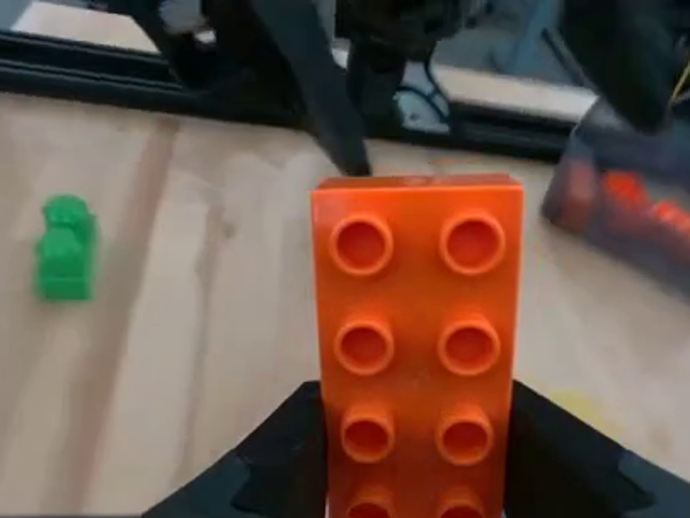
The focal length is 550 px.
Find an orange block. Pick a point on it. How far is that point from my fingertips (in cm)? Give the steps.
Where the fingertips would meet: at (401, 404), depth ≈ 10.9 cm
Orange block: at (421, 355), depth ≈ 8.9 cm
Forward = object depth - fingertip depth = 8.9 - 10.9 = -2.0 cm
Right of the fingertips ≈ 0.1 cm
Down from the fingertips ≈ -1.1 cm
Straight-line distance = √(forward² + right² + down²) = √((-2.0)² + 0.1² + (-1.1)²) = 2.3 cm
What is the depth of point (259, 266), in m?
0.396
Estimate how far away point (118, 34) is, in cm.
55.3
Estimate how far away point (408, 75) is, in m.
0.553
